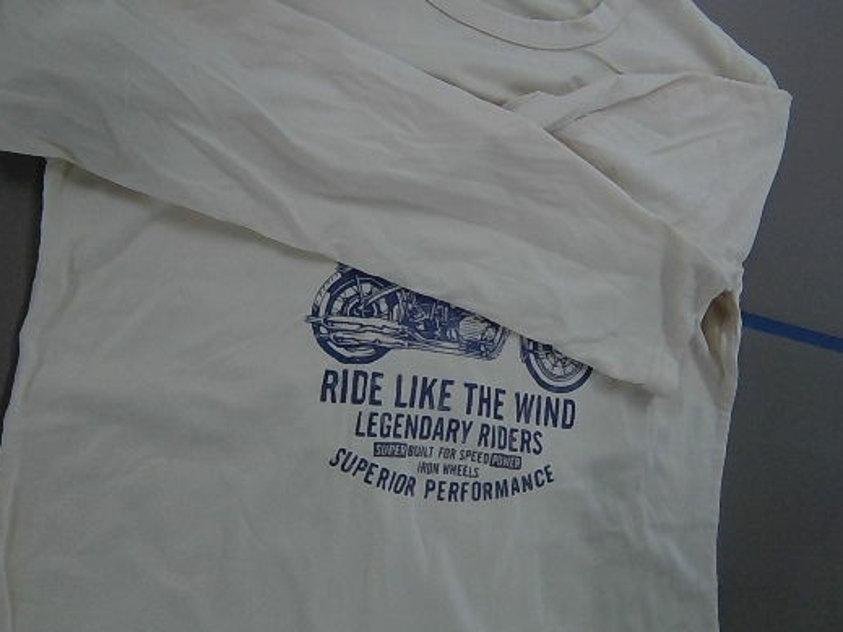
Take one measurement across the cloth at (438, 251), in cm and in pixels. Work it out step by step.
Real size ≈ 40.6 cm
Edges: (42, 244), (745, 257)
Size in pixels = √((745 - 42)² + (257 - 244)²) = 703 px
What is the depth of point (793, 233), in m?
0.538
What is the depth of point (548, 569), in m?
0.422
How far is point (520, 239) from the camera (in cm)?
43.9
